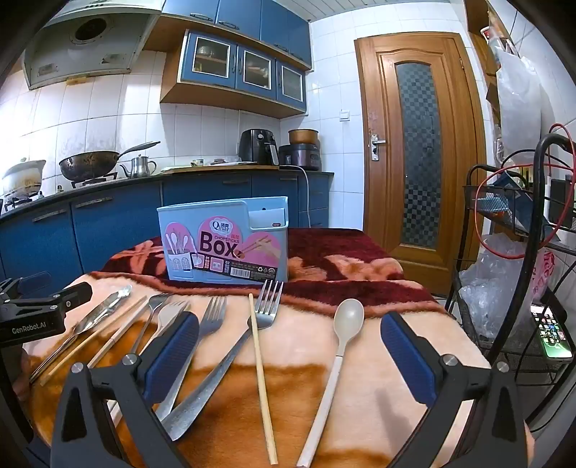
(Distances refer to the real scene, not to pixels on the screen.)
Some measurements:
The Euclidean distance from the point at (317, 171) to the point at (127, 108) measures 1.4 m.
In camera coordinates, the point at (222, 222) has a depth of 0.3 m.
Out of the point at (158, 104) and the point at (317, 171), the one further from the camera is the point at (317, 171).
